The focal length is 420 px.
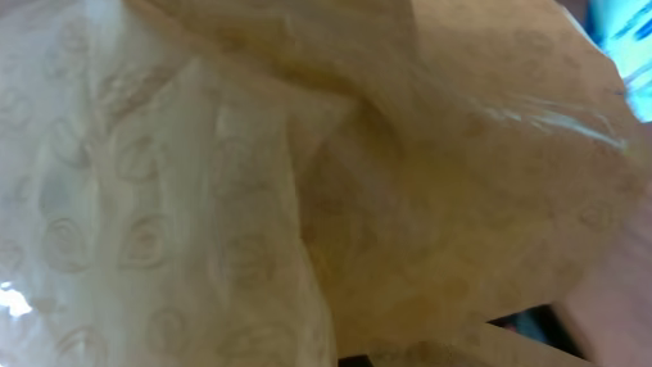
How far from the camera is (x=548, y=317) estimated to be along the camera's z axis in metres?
0.428

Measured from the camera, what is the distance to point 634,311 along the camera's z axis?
12.83 inches

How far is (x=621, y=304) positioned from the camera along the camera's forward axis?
1.103 ft

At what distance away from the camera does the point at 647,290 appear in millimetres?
311

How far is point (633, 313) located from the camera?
0.326m

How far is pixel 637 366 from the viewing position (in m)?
0.331

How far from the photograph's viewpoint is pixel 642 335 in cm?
32.1
